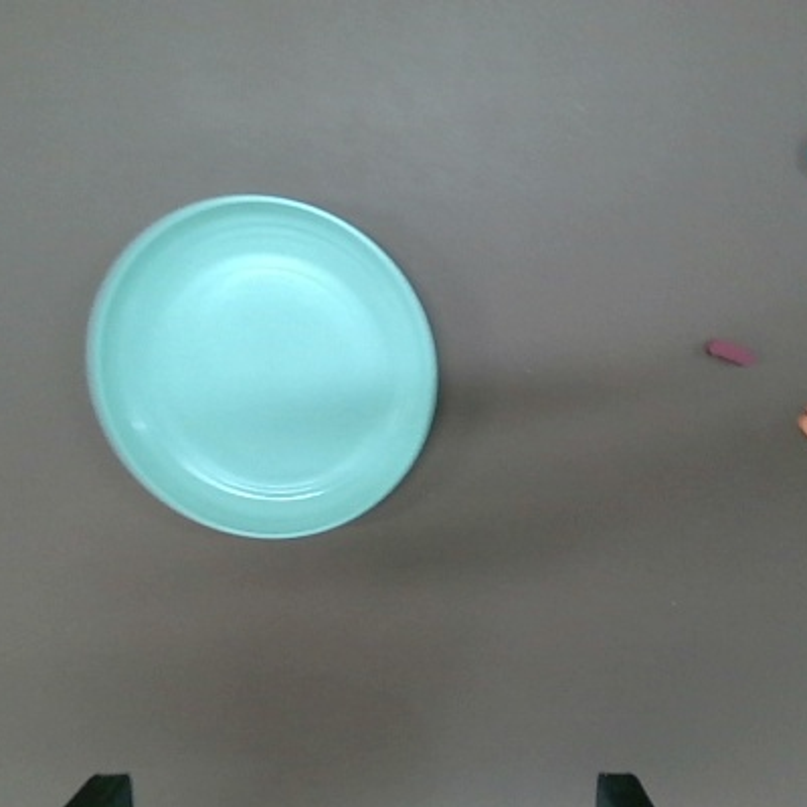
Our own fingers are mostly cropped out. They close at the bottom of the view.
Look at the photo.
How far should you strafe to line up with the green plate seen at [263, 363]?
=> left 3.2 inches
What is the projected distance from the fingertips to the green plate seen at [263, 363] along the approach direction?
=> about 12.3 inches
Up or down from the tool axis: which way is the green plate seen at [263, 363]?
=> up
